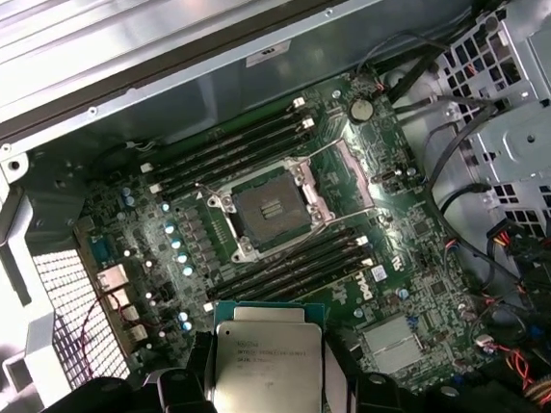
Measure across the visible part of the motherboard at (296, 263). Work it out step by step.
Actual size ≈ 30.1 cm
Endpoints: (118, 330), (431, 213)
Apparent size = √((431 - 118)² + (330 - 213)²) = 334 px
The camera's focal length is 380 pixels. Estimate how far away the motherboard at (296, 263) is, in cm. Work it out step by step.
Distance = focal length × actual size / apparent size = 380 × 30.1 / 334 = 34.2 cm
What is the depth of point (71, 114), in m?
0.200
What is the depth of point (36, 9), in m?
0.370
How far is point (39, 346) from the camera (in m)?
0.198
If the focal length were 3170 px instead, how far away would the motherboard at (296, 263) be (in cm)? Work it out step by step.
Distance = focal length × actual size / apparent size = 3170 × 30.1 / 334 = 285.7 cm
